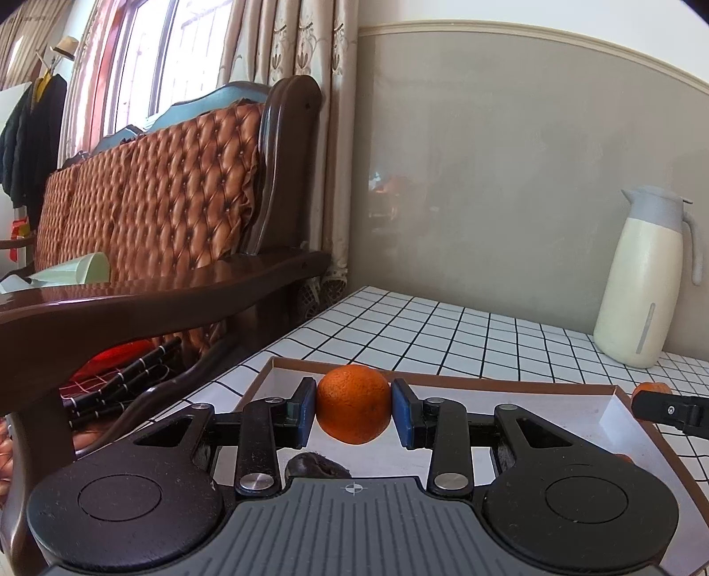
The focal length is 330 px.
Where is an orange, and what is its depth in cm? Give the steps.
Position in the image: (353, 401)
Endpoints: (353, 364), (353, 444)
Size in the image = 444 − 364 = 80 px
True size ≈ 3.5 cm
Distance = focal length × true size ÷ size in the image = 330 × 3.5 ÷ 80 = 14.4 cm
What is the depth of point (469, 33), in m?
0.44
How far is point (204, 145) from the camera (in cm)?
53.5
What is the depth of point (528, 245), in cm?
52.5
